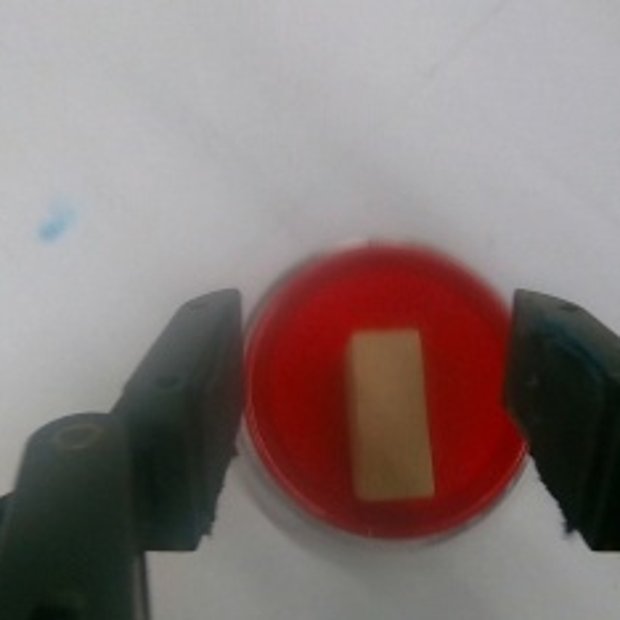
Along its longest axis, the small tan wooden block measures 1.4 in.
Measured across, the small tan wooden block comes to 0.7 in.
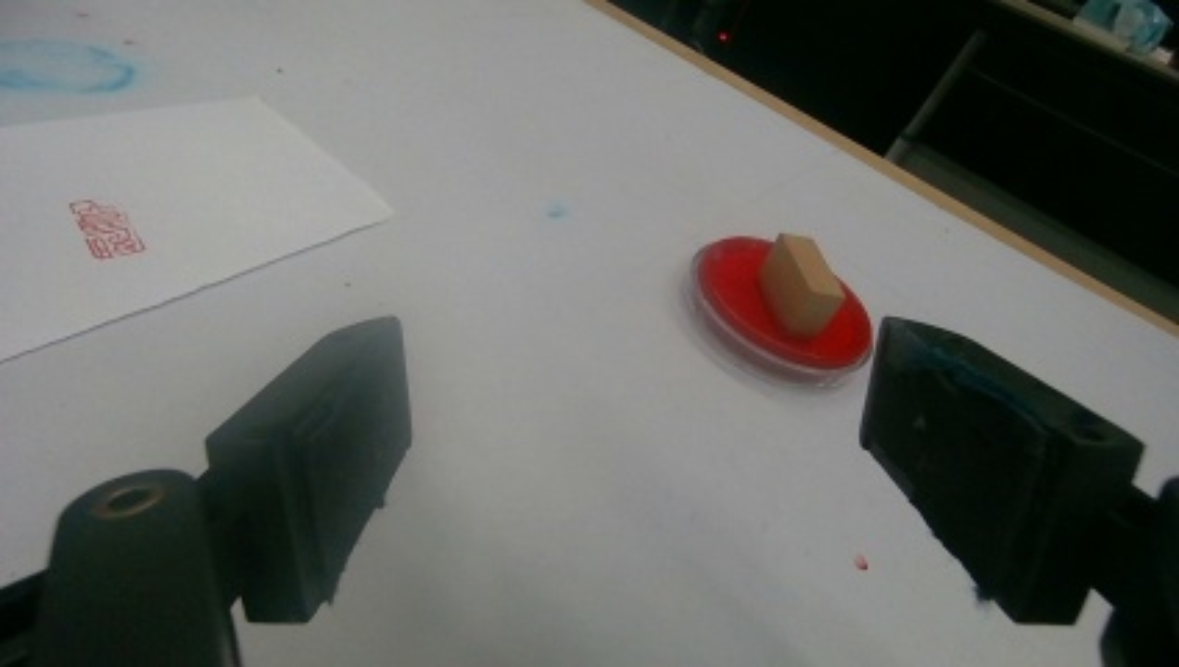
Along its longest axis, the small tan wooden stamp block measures 1.5 in.
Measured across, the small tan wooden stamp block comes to 1.0 in.
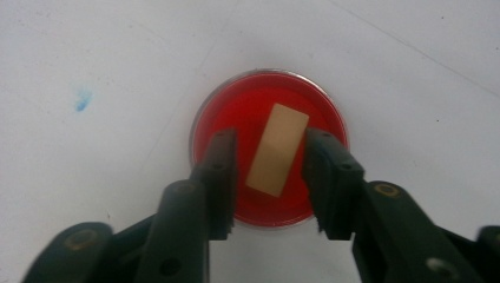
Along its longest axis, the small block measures 1.4 in.
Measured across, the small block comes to 0.6 in.
